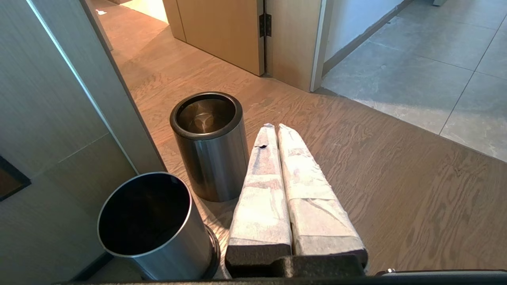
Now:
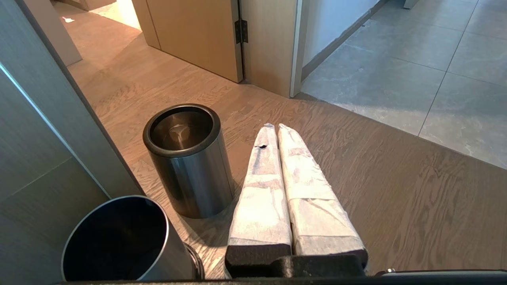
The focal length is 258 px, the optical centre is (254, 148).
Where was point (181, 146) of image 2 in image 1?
[204, 131]
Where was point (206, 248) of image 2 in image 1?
[223, 230]
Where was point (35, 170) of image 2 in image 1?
[78, 142]
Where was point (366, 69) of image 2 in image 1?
[389, 66]
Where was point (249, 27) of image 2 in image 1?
[273, 21]
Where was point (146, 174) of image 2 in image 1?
[169, 158]
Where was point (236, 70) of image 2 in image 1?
[258, 63]
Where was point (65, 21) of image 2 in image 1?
[98, 14]
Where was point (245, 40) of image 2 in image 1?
[269, 34]
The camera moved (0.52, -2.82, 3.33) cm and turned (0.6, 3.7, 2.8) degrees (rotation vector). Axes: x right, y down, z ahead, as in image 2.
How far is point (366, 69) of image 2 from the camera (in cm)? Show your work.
In image 1: (389, 66)
Lens distortion: small
Corrected for the turn = (389, 66) rotated by (-0.6, -3.7, -2.8) degrees = (364, 66)
Parallax in y = 66 - 69 = -3 px, too small to triangulate
Depth: about 144.6 cm
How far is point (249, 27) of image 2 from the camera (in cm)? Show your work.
In image 1: (273, 21)
Lens distortion: small
Corrected for the turn = (273, 21) rotated by (-0.6, -3.7, -2.8) degrees = (250, 24)
Parallax in y = 24 - 27 = -3 px, too small to triangulate
Depth: about 115.9 cm
